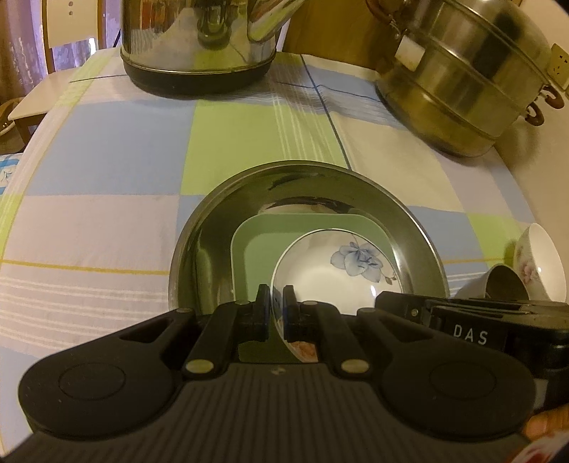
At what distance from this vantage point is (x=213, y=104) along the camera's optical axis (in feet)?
0.939

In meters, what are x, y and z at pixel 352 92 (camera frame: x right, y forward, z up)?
(0.121, 0.378, 0.216)

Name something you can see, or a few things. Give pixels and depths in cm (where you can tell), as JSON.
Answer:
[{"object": "checked tablecloth", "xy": [107, 171], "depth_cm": 20.9}, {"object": "shiny steel kettle", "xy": [199, 39], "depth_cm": 22.9}, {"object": "wide steel basin", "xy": [199, 228], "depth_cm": 17.0}, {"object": "stacked steel steamer pot", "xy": [462, 82], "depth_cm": 24.5}, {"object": "white cup", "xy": [541, 264]}, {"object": "green square plate", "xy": [249, 256], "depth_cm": 19.7}]

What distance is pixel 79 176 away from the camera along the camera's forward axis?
0.654ft

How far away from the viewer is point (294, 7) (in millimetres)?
199

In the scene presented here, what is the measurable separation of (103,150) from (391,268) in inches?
11.27

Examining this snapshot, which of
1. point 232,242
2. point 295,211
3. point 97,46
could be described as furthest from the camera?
point 97,46

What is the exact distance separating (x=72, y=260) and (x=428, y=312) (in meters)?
0.251

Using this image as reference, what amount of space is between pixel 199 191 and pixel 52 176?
163 mm

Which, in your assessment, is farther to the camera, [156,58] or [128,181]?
[156,58]

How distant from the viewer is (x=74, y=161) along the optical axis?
0.205 metres

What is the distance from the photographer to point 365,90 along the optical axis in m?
0.396

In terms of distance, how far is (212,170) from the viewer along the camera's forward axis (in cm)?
23.6

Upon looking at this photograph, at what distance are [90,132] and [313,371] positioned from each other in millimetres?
309

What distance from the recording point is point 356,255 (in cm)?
18.8

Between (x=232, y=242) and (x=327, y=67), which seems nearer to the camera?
(x=232, y=242)

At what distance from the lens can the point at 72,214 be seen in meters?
0.179

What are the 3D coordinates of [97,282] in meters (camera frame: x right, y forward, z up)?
(-0.133, 0.160, -0.041)
